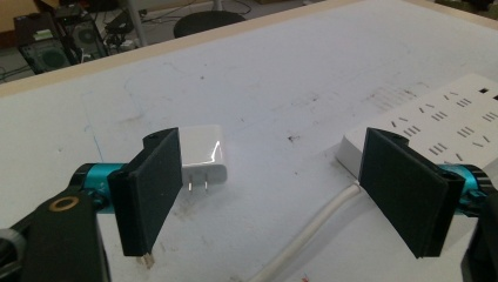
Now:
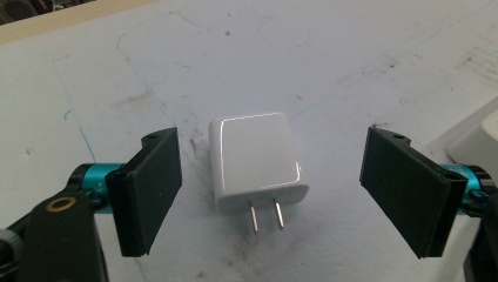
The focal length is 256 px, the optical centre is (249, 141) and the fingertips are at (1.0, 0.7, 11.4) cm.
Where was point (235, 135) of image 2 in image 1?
[186, 137]
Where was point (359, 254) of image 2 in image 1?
[259, 212]
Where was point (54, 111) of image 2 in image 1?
[78, 125]
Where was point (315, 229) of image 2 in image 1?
[233, 197]
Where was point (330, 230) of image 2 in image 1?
[243, 198]
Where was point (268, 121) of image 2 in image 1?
[207, 130]
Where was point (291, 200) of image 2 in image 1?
[219, 178]
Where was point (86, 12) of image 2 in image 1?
[105, 63]
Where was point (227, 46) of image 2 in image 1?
[200, 86]
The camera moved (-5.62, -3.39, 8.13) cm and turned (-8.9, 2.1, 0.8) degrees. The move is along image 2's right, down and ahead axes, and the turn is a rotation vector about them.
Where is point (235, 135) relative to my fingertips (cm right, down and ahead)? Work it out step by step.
In image 1: (186, 137)
Lens distortion: small
With the camera's turn undone = (186, 137) rotated by (8.9, -2.1, -0.8) degrees = (175, 98)
Disparity in x = 175 − 235 = -60 px
Pixels from centre = 175 − 249 = -74 px
Depth = (focal length × move right − pixels from centre × move ahead) / disparity = (256 × (-5.62) − (-74) × 8.13) / (-60) = (-1438.72 − (-601.62)) / (-60) = -837.1 / (-60) = 14.0 cm
Right of the camera = (x − centre x) × depth / focal length = (235 − 249) × 14.0 / 256 = -0.8 cm
Down from the camera = (y − centre y) × depth / focal length = (135 − 141) × 14.0 / 256 = -0.3 cm
From the fingertips = (right, down, depth) − fingertips = (-0.8, -0.3, 14.0) − (1.0, 0.7, 11.4) = (-1.8, -1.0, 2.6) cm
Between the fingers? no
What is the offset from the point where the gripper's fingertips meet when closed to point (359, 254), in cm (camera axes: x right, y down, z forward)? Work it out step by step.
In image 1: (259, 212)
Lens distortion: small
With the camera's turn undone = (259, 212) rotated by (8.9, -2.1, -0.8) degrees = (250, 171)
Disparity in x = 250 − 359 = -109 px
Pixels from centre = 250 − 249 = 1 px
Depth = (focal length × move right − pixels from centre × move ahead) / disparity = (256 × (-5.62) − 1 × 8.13) / (-109) = (-1438.72 − 8.13) / (-109) = -1446.85 / (-109) = 13.3 cm
Right of the camera = (x − centre x) × depth / focal length = (359 − 249) × 13.3 / 256 = 5.7 cm
Down from the camera = (y − centre y) × depth / focal length = (254 − 141) × 13.3 / 256 = 5.9 cm
From the fingertips = (right, down, depth) − fingertips = (5.7, 5.9, 13.3) − (1.0, 0.7, 11.4) = (4.7, 5.2, 1.9) cm
Between the fingers? no
